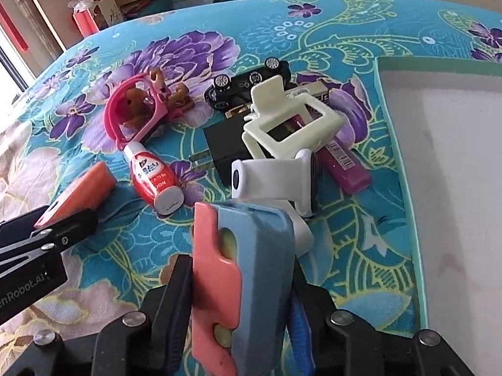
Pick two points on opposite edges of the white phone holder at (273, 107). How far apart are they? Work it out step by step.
Physical size ≈ 4.5 cm
Edge pixels: (252, 108), (319, 148)
Apparent size = √((319 − 252)² + (148 − 108)²) = 78 px
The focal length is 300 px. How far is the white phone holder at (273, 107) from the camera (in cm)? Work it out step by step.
Distance from the camera = focal length × physical size / apparent size = 300 × 4.5 / 78 = 17.3 cm
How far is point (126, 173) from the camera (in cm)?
23.3
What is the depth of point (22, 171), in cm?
27.8
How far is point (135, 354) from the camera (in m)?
0.067
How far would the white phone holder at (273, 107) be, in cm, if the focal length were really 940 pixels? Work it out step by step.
Distance from the camera = focal length × physical size / apparent size = 940 × 4.5 / 78 = 54.2 cm
